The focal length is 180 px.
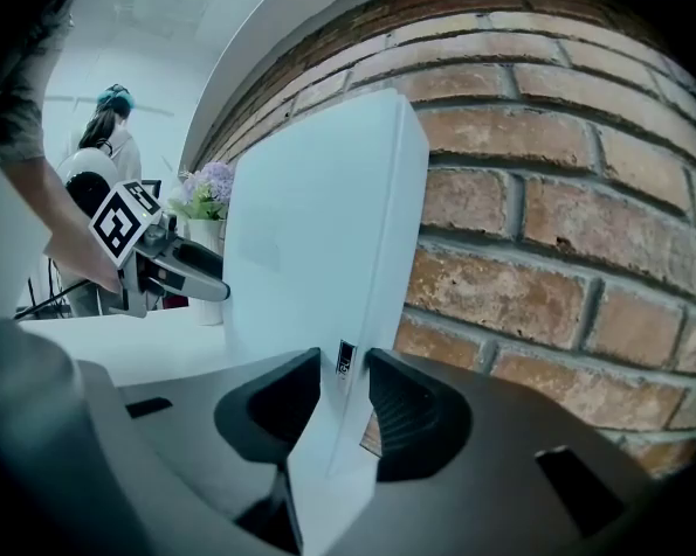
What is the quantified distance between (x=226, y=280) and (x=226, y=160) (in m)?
0.537

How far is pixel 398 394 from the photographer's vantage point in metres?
0.074

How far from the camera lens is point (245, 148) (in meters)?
0.345

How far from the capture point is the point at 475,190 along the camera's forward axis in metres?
0.102

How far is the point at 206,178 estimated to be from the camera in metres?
0.225

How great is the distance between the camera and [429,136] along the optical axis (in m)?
0.115

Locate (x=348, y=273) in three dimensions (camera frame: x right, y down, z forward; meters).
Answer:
(0.000, -0.002, 0.101)

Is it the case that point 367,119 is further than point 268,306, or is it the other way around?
point 268,306

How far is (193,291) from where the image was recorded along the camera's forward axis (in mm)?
171

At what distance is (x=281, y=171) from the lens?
123mm

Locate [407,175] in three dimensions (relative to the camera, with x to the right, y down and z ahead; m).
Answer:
(0.036, -0.061, 0.094)

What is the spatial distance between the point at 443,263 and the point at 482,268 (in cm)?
2.8

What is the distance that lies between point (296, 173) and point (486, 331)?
0.179 meters

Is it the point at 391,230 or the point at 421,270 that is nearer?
the point at 391,230

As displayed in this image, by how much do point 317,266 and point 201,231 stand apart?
0.370 metres

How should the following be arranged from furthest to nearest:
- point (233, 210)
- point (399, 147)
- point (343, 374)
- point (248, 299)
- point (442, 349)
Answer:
1. point (233, 210)
2. point (248, 299)
3. point (442, 349)
4. point (343, 374)
5. point (399, 147)

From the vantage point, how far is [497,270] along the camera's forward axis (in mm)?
100

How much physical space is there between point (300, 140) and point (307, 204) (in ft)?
0.190

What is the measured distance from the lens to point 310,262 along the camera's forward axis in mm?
113

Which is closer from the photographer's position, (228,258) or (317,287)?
(317,287)

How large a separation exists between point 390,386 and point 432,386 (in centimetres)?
2.9

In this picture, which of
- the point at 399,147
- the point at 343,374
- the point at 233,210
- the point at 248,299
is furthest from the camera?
the point at 233,210

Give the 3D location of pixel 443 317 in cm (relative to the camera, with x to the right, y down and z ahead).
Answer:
(7.2, 3.0, 12.4)
